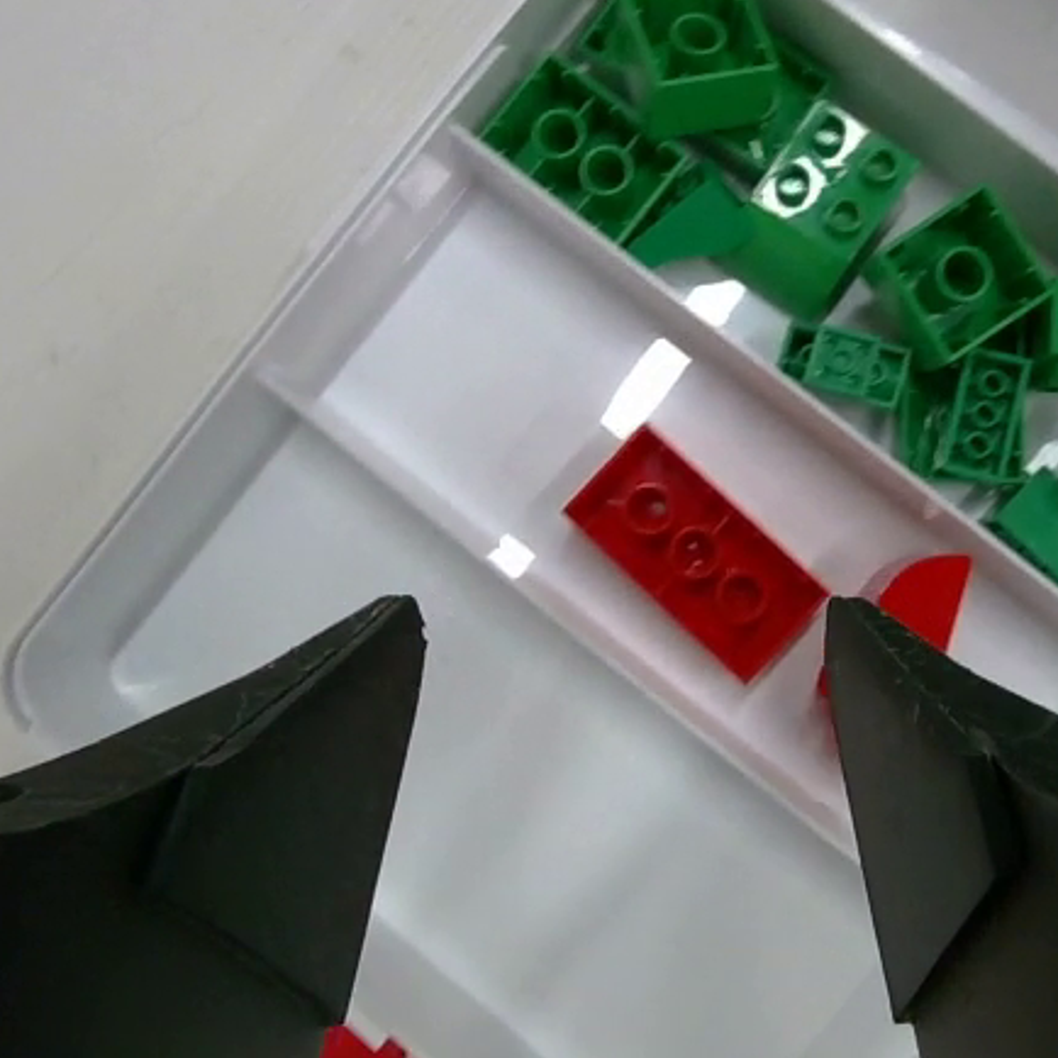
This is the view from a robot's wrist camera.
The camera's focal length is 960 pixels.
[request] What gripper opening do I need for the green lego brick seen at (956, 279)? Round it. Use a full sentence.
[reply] A grasp on the green lego brick seen at (956, 279) requires a jaw opening of about 0.03 m.
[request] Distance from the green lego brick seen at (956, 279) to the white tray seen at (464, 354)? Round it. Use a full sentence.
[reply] The white tray seen at (464, 354) and the green lego brick seen at (956, 279) sit about 0.13 m from each other.
